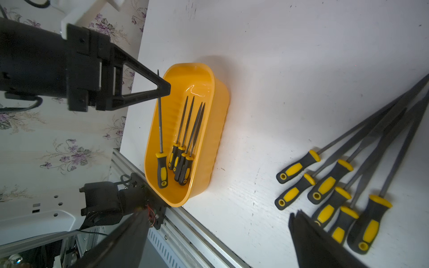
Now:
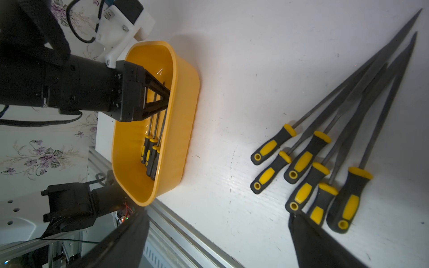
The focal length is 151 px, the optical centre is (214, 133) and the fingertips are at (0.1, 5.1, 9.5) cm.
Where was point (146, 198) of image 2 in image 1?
[178, 200]
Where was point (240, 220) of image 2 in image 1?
[262, 232]
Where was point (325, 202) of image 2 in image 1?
[346, 224]
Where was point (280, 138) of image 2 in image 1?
[305, 162]
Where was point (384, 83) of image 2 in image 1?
[403, 125]
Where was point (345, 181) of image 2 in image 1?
[365, 207]
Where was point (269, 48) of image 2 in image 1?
[297, 81]
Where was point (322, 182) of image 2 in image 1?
[344, 205]
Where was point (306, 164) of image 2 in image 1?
[330, 187]
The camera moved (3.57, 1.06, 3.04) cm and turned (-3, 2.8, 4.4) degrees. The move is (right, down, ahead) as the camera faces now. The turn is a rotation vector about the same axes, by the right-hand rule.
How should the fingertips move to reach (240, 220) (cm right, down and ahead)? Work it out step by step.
Match in image 1: (262, 232)
Lens distortion: small
Corrected for the turn = (262, 232) rotated by (3, -2.8, -4.4) degrees = (259, 216)
Parallax in x = 259 - 240 = 19 px
Pixels from centre = 259 - 214 = 45 px
Depth = (focal length · move right - pixels from centre · move ahead) / parallax = (151 · 3.57 - 45 · 3.04) / 19 = (539.07 - 136.8) / 19 = 402.27 / 19 = 21.2 cm
Right of the camera ≈ 3.6 cm
Down from the camera ≈ 11.5 cm
From the fingertips = (right, down, depth) - fingertips = (3.6, 11.5, 21.2) - (0.1, 5.1, 9.5) = (3.5, 6.4, 11.7) cm
Between the fingers? no
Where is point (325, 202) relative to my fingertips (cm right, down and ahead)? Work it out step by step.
Match in image 1: (346, 224)
Lens distortion: small
Corrected for the turn = (346, 224) rotated by (3, -2.8, -4.4) degrees = (336, 201)
Parallax in x = 336 - 325 = 11 px
Pixels from centre = 336 - 214 = 122 px
Depth = (focal length · move right - pixels from centre · move ahead) / parallax = (151 · 3.57 - 122 · 3.04) / 11 = (539.07 - 370.88) / 11 = 168.19 / 11 = 15.3 cm
Right of the camera ≈ 11.2 cm
Down from the camera ≈ 6.6 cm
From the fingertips = (right, down, depth) - fingertips = (11.2, 6.6, 15.3) - (0.1, 5.1, 9.5) = (11.1, 1.5, 5.8) cm
Between the fingers? no
